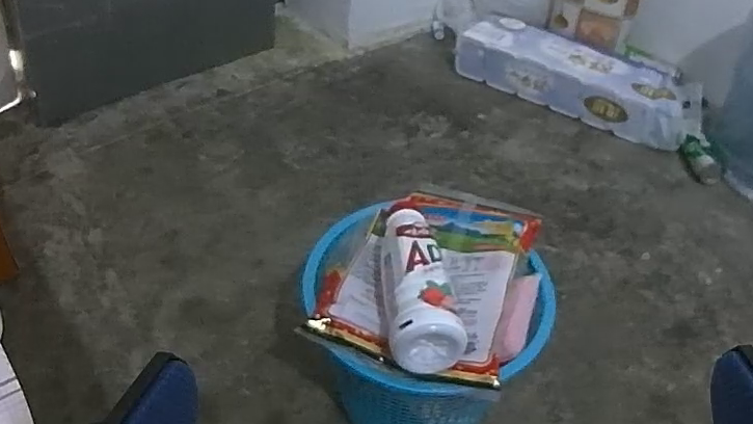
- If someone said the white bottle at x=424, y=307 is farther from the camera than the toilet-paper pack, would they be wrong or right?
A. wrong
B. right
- A
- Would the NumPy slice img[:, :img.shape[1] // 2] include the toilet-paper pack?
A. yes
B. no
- B
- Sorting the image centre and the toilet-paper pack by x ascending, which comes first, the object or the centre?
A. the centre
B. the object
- A
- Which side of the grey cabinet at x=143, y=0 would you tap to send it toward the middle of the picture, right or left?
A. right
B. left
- B
